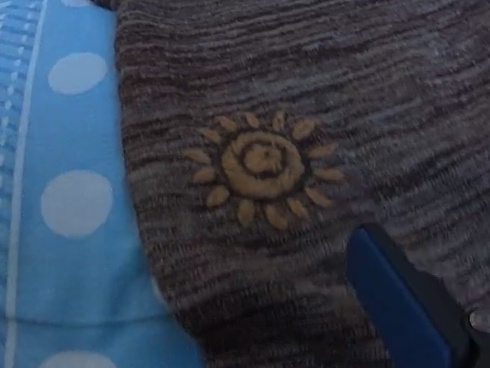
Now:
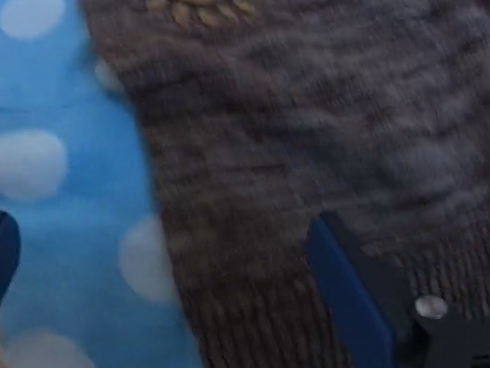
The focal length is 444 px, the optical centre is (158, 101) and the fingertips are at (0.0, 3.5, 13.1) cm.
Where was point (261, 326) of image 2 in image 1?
out of view
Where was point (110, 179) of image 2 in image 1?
out of view
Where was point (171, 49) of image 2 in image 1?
[235, 281]
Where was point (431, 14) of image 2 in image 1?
out of view
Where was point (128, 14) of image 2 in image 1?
[185, 216]
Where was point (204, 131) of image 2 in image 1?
[271, 363]
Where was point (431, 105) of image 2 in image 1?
out of view
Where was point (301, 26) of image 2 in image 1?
[380, 215]
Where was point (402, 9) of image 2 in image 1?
out of view
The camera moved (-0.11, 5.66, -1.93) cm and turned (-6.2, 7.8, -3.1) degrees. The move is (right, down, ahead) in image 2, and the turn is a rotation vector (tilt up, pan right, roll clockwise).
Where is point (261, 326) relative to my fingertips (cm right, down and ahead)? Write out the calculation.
In image 1: out of view, so can't triangulate
Depth by eye ≈ 11.3 cm
Right of the camera ≈ 3.0 cm
Down from the camera ≈ 6.4 cm
From the fingertips = (right, down, depth) − fingertips = (3.0, 6.4, 11.3) − (0.0, 3.5, 13.1) = (3.0, 2.9, -1.8) cm
Between the fingers? no
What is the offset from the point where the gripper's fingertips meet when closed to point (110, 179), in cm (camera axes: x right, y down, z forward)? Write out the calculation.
In image 1: out of view, so can't triangulate
Depth by eye ≈ 14.1 cm
Right of the camera = (x − centre x) × depth ÷ focal length = (110 − 158) × 14.1 ÷ 444 = -1.5 cm
Down from the camera = (y − centre y) × depth ÷ focal length = (179 − 101) × 14.1 ÷ 444 = 2.5 cm
From the fingertips = (right, down, depth) − fingertips = (-1.5, 2.5, 14.1) − (0.0, 3.5, 13.1) = (-1.5, -1.0, 1.0) cm
Between the fingers? maybe
